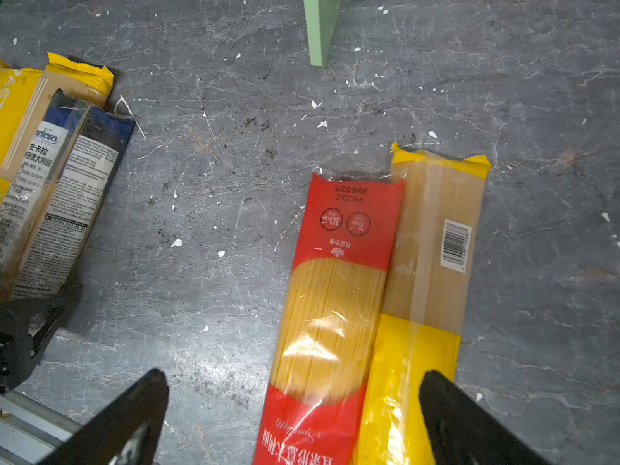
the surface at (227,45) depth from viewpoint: 30.6 cm
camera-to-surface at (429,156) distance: 24.1 cm
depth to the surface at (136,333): 26.1 cm
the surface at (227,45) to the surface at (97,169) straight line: 19.9 cm
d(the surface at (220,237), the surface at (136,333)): 12.6 cm
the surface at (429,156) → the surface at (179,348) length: 29.5 cm
